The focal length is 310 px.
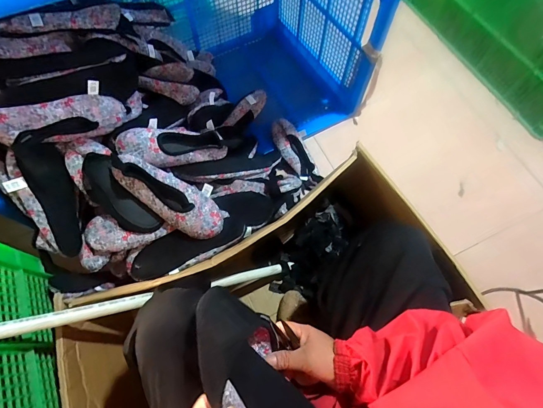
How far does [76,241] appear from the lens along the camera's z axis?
69.8 cm

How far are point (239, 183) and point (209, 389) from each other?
55.6 centimetres

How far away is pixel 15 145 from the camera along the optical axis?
56.6 cm

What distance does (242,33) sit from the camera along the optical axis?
4.080 ft

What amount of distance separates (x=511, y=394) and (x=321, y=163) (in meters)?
0.89

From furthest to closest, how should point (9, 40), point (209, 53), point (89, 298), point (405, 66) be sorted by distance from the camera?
point (405, 66) → point (209, 53) → point (9, 40) → point (89, 298)

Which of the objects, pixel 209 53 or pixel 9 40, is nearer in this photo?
pixel 9 40

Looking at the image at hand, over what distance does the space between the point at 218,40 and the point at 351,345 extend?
3.971 feet

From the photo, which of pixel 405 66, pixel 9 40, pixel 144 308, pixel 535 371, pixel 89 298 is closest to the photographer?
pixel 535 371

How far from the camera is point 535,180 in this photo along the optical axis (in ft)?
3.49

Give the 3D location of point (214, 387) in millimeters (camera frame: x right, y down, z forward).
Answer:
(-59, 189, 319)

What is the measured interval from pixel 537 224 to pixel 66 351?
1453 millimetres

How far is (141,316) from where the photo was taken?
1.393 ft

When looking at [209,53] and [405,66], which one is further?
[405,66]

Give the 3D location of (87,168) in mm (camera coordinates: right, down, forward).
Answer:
(-393, -75, 659)

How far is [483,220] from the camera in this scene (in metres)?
1.26

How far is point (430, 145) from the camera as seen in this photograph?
132.4 centimetres

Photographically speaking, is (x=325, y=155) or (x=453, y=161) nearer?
(x=325, y=155)

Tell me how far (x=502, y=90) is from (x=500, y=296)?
32.73 inches

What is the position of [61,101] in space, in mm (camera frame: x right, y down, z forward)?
(-431, -211, 634)

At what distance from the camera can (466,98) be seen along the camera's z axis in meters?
1.17

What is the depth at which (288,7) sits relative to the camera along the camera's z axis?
1.18 metres

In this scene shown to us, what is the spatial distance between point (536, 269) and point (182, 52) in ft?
5.01
